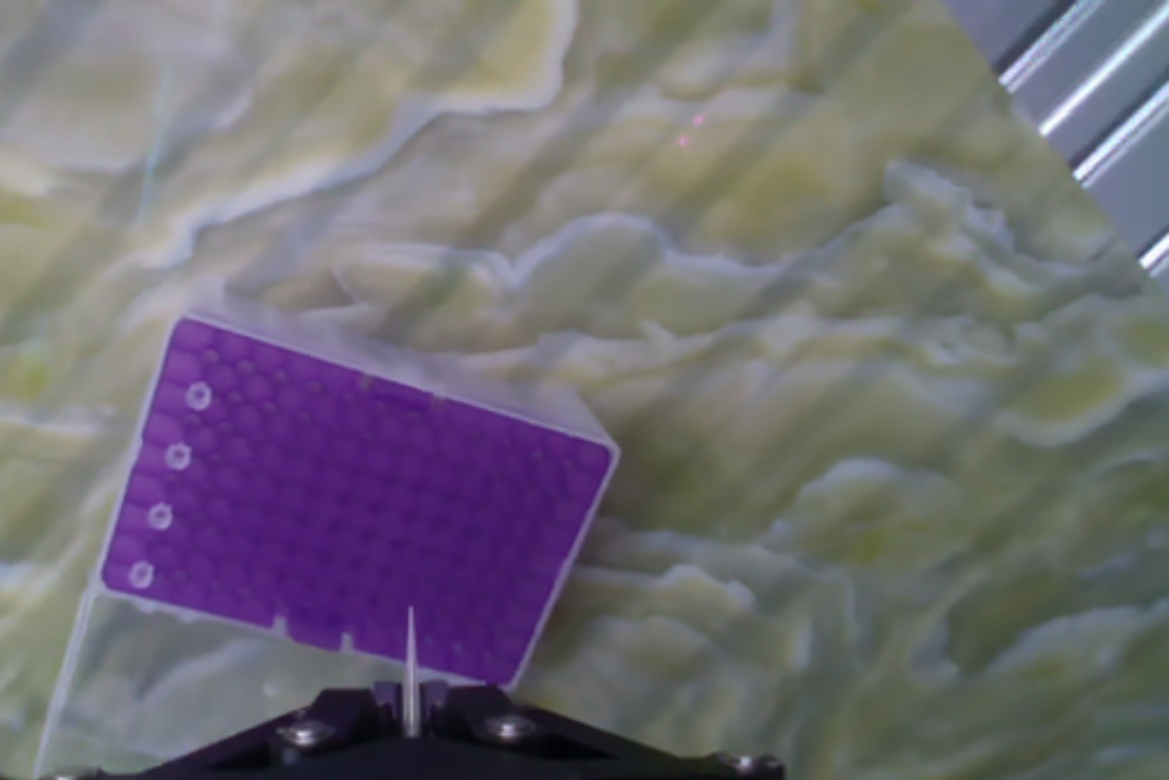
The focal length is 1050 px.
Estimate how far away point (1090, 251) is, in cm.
31.9
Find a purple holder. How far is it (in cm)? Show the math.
Pixel: (341, 498)
Endpoints: (137, 444), (569, 565)
Size in pixels = √((569 − 137)² + (565 − 444)²) = 449 px
Actual size ≈ 12.0 cm
Depth = focal length × actual size / size in pixels = 1050 × 12.0 / 449 = 28.1 cm
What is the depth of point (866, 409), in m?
0.332
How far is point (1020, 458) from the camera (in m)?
0.343
